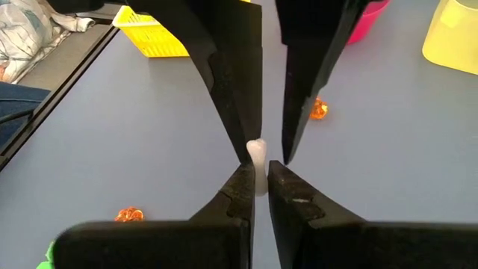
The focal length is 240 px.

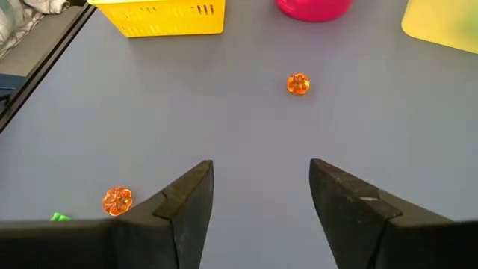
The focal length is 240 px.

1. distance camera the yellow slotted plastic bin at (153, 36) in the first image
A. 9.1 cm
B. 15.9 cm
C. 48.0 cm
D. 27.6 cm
D
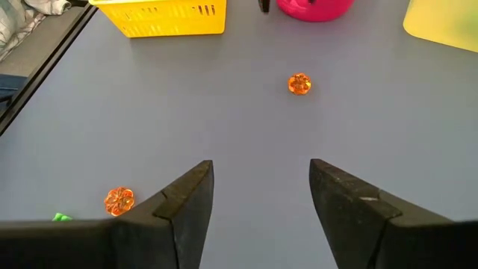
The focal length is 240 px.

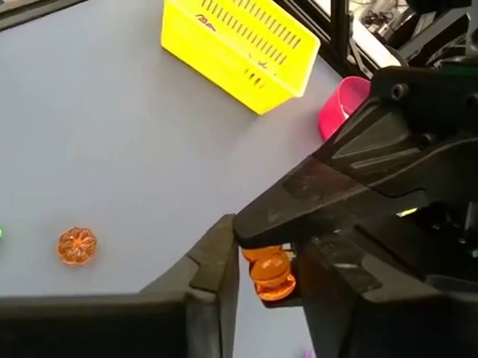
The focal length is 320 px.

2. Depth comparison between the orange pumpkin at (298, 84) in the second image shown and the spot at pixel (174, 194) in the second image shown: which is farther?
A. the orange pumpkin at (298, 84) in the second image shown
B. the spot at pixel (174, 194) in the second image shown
A
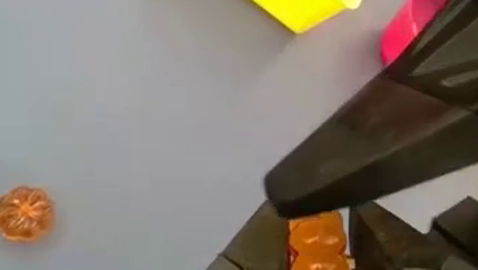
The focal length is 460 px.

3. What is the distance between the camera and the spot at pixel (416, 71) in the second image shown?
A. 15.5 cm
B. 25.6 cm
B
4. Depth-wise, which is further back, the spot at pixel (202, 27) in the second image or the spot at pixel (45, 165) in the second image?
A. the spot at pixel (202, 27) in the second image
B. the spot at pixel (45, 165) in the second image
A
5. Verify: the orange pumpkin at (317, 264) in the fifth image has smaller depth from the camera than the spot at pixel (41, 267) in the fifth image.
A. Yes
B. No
A
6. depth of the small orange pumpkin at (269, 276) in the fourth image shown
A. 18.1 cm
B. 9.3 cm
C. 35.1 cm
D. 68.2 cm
B
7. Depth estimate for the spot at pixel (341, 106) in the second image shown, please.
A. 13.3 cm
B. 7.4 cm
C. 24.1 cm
C
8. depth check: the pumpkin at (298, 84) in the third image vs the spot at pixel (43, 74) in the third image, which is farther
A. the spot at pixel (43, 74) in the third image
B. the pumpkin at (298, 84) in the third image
A
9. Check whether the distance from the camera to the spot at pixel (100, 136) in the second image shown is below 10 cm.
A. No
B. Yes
A
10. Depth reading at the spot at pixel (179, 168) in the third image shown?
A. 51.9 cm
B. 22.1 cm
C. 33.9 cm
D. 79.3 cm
B
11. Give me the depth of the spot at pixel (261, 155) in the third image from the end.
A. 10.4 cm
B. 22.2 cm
B
